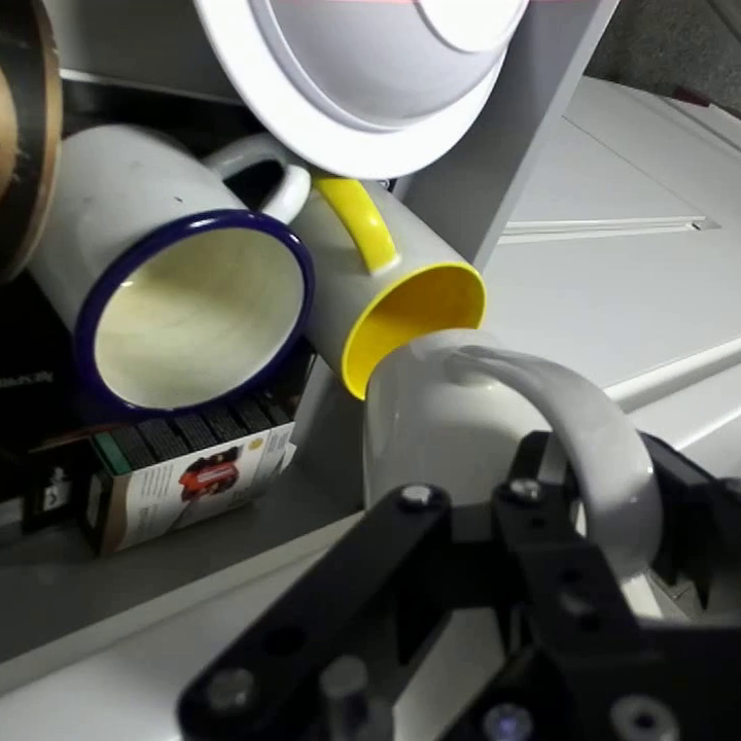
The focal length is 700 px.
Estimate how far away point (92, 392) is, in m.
0.242
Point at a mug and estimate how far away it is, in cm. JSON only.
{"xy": [172, 274], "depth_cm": 30.6}
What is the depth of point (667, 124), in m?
1.357
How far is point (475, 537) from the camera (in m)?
0.124
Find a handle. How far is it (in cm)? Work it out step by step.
Pixel: (355, 209)
Edges: (332, 176), (390, 268)
Apparent size = sqrt((390 - 332)^2 + (268 - 176)^2) = 109 px
Actual size: about 4.3 cm
Depth = focal length * actual size / apparent size = 700 * 4.3 / 109 = 27.6 cm
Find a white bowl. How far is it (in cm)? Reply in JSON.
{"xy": [363, 75], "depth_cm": 24.5}
